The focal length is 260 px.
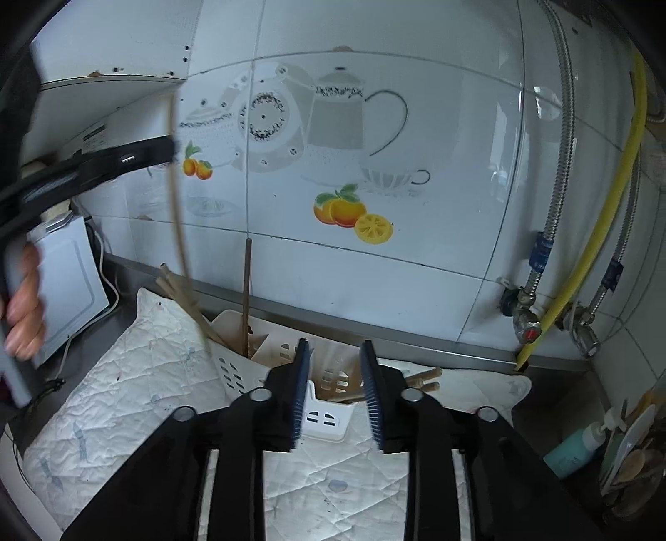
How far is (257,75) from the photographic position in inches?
9.21

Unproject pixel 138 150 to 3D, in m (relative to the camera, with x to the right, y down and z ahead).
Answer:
(-0.113, -0.077, 0.102)

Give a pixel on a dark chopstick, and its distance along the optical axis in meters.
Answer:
[246,295], 0.307 meters

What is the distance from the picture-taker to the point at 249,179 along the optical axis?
0.310 metres

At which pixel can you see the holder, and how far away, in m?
(237, 375), 0.286 m

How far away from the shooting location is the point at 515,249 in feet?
0.848

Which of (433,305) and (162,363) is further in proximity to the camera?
(162,363)

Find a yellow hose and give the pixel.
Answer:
(610, 209)

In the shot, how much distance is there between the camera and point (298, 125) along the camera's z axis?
10.23 inches

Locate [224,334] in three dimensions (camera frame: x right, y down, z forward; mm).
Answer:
(-137, 66, 303)

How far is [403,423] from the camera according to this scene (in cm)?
7.2

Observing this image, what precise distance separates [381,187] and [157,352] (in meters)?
0.476

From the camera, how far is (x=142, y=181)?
35.5 cm

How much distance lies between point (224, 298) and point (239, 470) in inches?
15.32

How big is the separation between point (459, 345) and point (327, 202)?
0.905ft

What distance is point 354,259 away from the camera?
328 mm

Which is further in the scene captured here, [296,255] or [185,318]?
[185,318]

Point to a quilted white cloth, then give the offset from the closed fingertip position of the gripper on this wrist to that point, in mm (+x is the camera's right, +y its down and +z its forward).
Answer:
(125, 391), offset (-360, 151, 176)

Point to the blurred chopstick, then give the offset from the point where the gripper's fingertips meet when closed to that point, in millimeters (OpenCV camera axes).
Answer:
(177, 216), offset (-267, -152, 242)

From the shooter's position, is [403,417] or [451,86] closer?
[403,417]

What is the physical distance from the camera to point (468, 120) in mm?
208

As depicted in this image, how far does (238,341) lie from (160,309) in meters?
0.265

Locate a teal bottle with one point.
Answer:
(575, 450)
